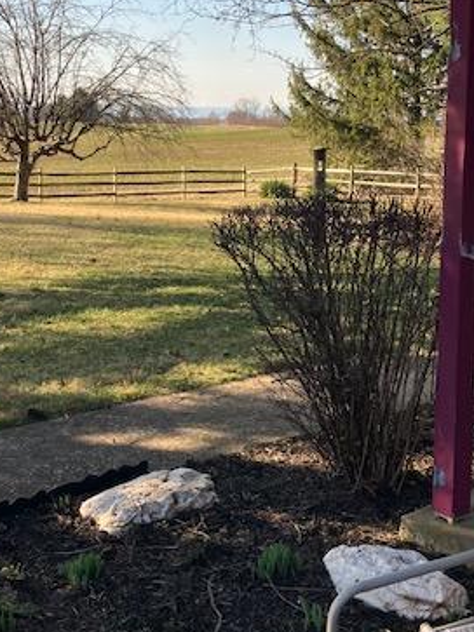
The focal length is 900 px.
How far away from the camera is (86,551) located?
10.2 feet

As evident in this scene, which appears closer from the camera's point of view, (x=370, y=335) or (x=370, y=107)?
(x=370, y=335)

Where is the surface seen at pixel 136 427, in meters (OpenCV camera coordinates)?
(-0.52, 0.58, 4.74)

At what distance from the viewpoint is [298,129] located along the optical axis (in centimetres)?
2773

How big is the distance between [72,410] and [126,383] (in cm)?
56

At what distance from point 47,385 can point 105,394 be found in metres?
0.41

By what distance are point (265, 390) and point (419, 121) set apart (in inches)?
782

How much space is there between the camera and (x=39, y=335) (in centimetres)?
685

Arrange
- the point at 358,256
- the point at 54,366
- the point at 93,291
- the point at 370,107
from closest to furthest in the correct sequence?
the point at 358,256
the point at 54,366
the point at 93,291
the point at 370,107

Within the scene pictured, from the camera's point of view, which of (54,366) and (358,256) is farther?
(54,366)

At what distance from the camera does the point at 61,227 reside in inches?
615

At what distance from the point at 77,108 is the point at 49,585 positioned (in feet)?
86.7

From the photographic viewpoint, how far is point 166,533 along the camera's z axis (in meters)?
3.24

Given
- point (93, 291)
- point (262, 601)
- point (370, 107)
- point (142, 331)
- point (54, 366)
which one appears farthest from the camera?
point (370, 107)

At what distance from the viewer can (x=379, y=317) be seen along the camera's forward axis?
344 cm

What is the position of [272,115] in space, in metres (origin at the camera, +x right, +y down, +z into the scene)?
(1.22, -6.82, 30.03)

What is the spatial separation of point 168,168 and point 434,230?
34944mm

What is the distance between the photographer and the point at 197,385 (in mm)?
5546

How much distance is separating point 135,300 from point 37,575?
17.8ft

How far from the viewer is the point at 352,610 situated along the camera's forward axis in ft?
9.13

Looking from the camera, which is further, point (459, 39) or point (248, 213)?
point (248, 213)

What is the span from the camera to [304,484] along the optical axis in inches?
146

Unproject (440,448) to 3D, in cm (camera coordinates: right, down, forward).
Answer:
(71, 46, 321)
